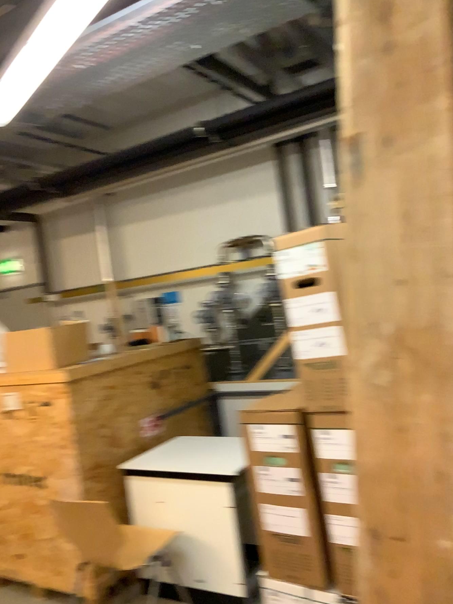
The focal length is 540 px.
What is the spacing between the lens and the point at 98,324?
11.2 feet

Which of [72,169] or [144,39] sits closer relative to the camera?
[144,39]

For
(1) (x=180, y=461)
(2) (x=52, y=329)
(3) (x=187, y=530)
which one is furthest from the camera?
(2) (x=52, y=329)

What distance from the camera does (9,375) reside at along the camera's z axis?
3.17 meters

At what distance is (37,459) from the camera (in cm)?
316

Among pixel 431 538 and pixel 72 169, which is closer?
pixel 431 538

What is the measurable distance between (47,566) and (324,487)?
2.10m

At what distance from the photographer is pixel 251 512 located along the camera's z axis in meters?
2.50

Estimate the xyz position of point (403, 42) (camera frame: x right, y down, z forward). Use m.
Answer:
(0.35, -0.51, 1.06)

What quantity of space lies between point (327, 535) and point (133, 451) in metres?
1.78

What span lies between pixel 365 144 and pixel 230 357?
304 cm

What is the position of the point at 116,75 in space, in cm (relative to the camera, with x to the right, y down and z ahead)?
(-57, -118, 280)

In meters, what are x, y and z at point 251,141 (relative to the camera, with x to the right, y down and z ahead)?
(0.18, -1.17, 3.94)

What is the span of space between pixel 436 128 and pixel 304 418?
1.15 metres

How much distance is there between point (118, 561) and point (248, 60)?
2780 mm

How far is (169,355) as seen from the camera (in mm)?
3760

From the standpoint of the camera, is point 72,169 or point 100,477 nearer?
point 100,477

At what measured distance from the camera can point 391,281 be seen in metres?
1.09

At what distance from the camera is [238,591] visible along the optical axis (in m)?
2.53

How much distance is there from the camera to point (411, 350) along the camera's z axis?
104 cm

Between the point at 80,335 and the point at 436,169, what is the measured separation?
2.79 metres

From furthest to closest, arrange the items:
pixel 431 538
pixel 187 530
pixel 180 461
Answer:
pixel 180 461 → pixel 187 530 → pixel 431 538

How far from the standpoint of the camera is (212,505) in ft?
9.24
